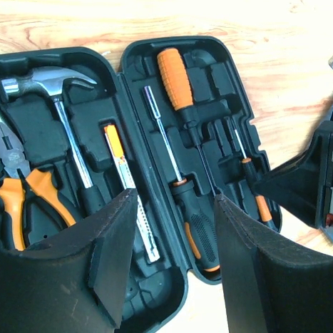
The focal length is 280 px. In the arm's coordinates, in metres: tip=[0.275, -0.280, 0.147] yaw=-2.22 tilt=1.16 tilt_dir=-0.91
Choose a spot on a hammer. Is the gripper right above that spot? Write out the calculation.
Hammer: pixel (51, 80)
Where the gripper would land: (112, 206)
Error right in the picture ≈ -0.061 m
Error up in the picture ≈ 0.098 m
Picture right, in the arm's axes = (cos(yaw), sin(yaw)) = (cos(-2.22), sin(-2.22)) = (-0.605, -0.797)
Picture up, in the arm's axes = (-sin(yaw), cos(yaw)) = (0.797, -0.605)
Move = error right * picture right + error up * picture up = -0.061 * (-0.605, -0.797) + 0.098 * (0.797, -0.605) = (0.115, -0.011) m
New position = tip + move = (0.275, -0.280) + (0.115, -0.011) = (0.390, -0.291) m
Distance to move = sqrt(0.115^2 + (-0.011)^2) = 0.116 m
Lined up (within 0.02 m)? 0.116 >= 0.02, so no
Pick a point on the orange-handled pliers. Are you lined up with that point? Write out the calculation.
Orange-handled pliers: pixel (15, 169)
Where the gripper would land: (112, 206)
Error right in the picture ≈ -0.077 m
Error up in the picture ≈ 0.023 m
Picture right, in the arm's axes = (cos(yaw), sin(yaw)) = (cos(-2.22), sin(-2.22)) = (-0.605, -0.797)
Picture up, in the arm's axes = (-sin(yaw), cos(yaw)) = (0.797, -0.605)
Move = error right * picture right + error up * picture up = -0.077 * (-0.605, -0.797) + 0.023 * (0.797, -0.605) = (0.065, 0.047) m
New position = tip + move = (0.275, -0.280) + (0.065, 0.047) = (0.340, -0.233) m
Distance to move = sqrt(0.065^2 + 0.047^2) = 0.080 m
Lined up (within 0.02 m)? 0.080 >= 0.02, so no
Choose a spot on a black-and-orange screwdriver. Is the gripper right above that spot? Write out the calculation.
Black-and-orange screwdriver: pixel (189, 209)
Where the gripper would land: (112, 206)
Error right in the picture ≈ 0.078 m
Error up in the picture ≈ 0.001 m
Picture right, in the arm's axes = (cos(yaw), sin(yaw)) = (cos(-2.22), sin(-2.22)) = (-0.605, -0.797)
Picture up, in the arm's axes = (-sin(yaw), cos(yaw)) = (0.797, -0.605)
Move = error right * picture right + error up * picture up = 0.078 * (-0.605, -0.797) + 0.001 * (0.797, -0.605) = (-0.046, -0.063) m
New position = tip + move = (0.275, -0.280) + (-0.046, -0.063) = (0.229, -0.343) m
Distance to move = sqrt((-0.046)^2 + (-0.063)^2) = 0.078 m
Lined up (within 0.02 m)? 0.078 >= 0.02, so no
